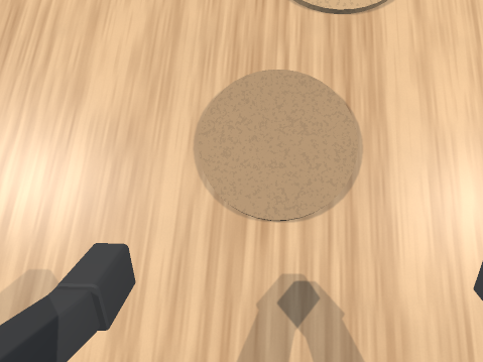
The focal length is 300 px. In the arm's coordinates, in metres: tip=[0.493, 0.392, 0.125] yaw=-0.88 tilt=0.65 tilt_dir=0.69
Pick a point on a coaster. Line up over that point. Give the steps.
Coaster: pixel (277, 144)
Spot straight below the gripper: (290, 258)
Error right in the picture ≈ -0.008 m
Error up in the picture ≈ 0.060 m
Picture right, in the arm's axes = (cos(yaw), sin(yaw)) = (cos(-0.88), sin(-0.88)) = (0.637, -0.771)
Picture up, in the arm's axes = (-sin(yaw), cos(yaw)) = (0.771, 0.637)
Move = error right × picture right + error up × picture up = -0.008 × (0.637, -0.771) + 0.060 × (0.771, 0.637) = (0.041, 0.044) m
Goal = tip + move = (0.493, 0.392) + (0.041, 0.044) = (0.534, 0.436) m
Length of the move = √(0.041² + 0.044²) = 0.060 m
Lined up already (within 0.02 m)? 0.060 ≥ 0.02, so no
